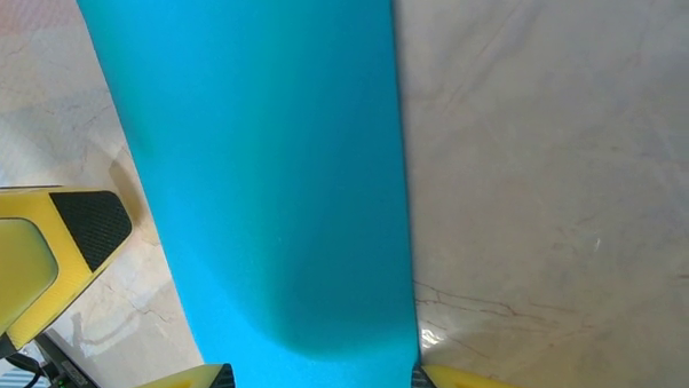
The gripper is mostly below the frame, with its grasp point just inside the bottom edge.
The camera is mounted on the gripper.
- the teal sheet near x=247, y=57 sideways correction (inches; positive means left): 0.6
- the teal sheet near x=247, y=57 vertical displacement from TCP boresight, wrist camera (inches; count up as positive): 2.5
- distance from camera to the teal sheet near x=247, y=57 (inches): 3.2
